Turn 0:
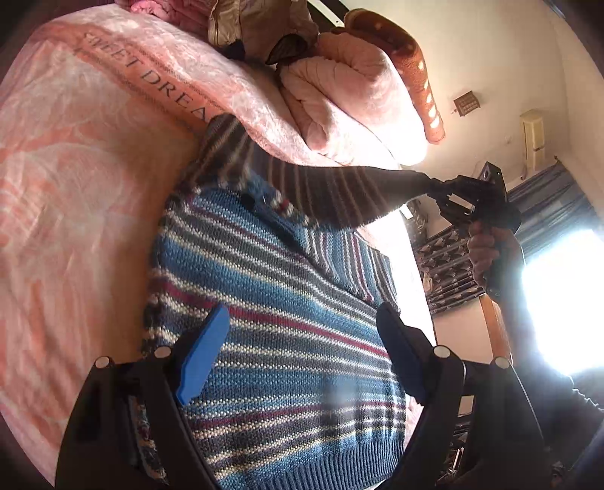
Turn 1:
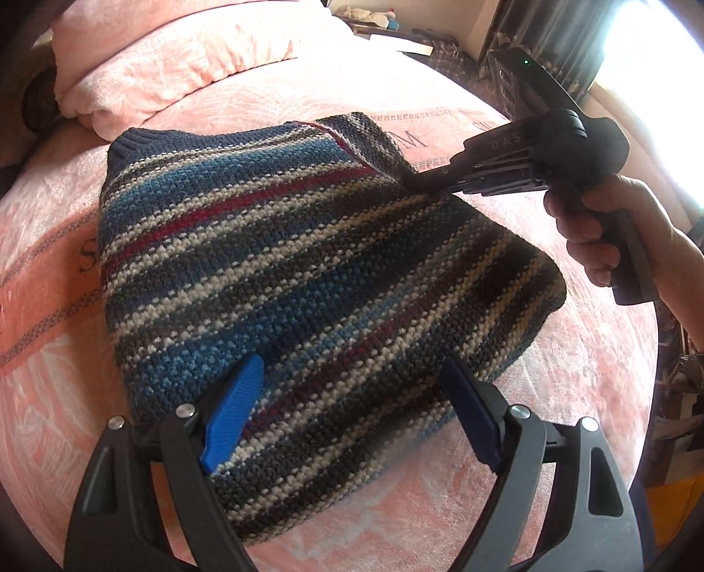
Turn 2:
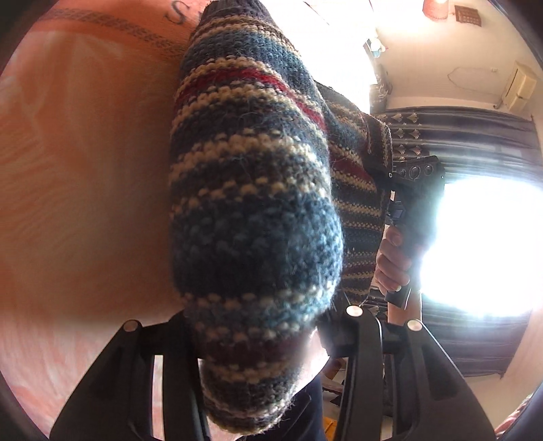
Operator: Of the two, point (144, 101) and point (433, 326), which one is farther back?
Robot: point (433, 326)
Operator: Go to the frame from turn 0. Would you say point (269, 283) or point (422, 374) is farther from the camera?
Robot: point (269, 283)
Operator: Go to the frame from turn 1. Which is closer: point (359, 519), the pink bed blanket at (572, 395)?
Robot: point (359, 519)
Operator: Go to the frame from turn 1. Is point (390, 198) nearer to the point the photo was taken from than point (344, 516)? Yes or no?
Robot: no
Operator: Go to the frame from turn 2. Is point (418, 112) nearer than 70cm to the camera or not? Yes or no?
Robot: no
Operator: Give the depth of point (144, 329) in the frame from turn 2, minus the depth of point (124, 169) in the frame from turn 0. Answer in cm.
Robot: -10.9cm
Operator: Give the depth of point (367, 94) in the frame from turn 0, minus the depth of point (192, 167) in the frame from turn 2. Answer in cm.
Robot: 41.9cm
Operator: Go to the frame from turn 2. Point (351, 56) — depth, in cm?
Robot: 52.3cm
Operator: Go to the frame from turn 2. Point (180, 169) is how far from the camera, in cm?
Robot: 6.5cm
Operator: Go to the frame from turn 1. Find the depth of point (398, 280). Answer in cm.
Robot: 14.4cm
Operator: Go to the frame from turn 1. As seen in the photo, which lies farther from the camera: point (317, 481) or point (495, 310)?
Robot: point (495, 310)
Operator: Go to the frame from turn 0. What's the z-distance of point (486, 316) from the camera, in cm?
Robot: 185.6cm
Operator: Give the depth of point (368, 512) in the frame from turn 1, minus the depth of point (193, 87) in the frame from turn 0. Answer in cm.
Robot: -19.2cm
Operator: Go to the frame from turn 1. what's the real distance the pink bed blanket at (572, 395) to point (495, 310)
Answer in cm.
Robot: 15.6cm
